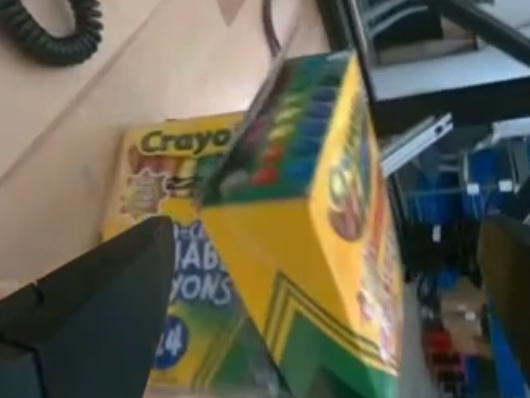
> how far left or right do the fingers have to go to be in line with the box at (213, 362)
Left: 3.2 cm.
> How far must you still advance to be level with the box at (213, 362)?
3.0 cm.
